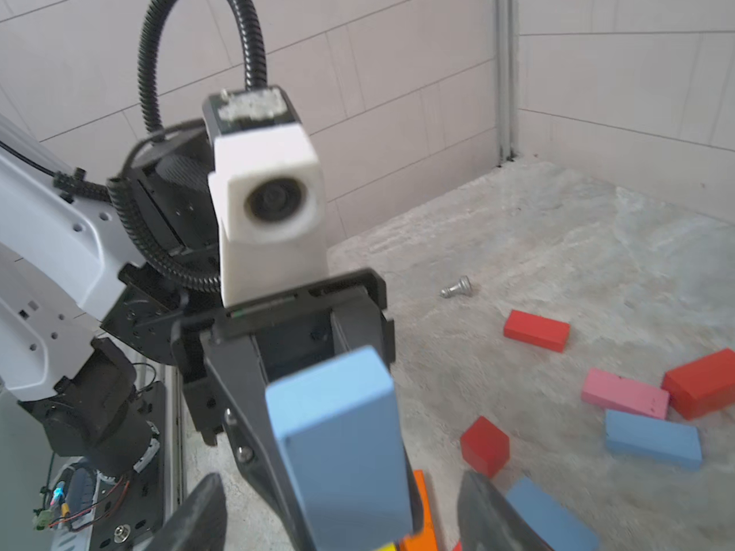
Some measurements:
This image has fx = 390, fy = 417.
<question>Check: the red cube near (x=486, y=445) lies to the left of the end effector?
A) Yes B) No</question>
<answer>B) No</answer>
<question>Relative to where the hand is now, is the pink block left or right?
A) left B) right</question>
<answer>B) right</answer>
<question>How much reach is still needed along the approach axis to get level with the red cube near (x=486, y=445)?
A) 17 centimeters B) 34 centimeters C) 9 centimeters D) 68 centimeters</question>
<answer>A) 17 centimeters</answer>
<question>How far ahead of the fingertips is the pink block, measured along the gripper's pointing direction?
A) 9 centimeters B) 6 centimeters C) 14 centimeters D) 21 centimeters</question>
<answer>D) 21 centimeters</answer>
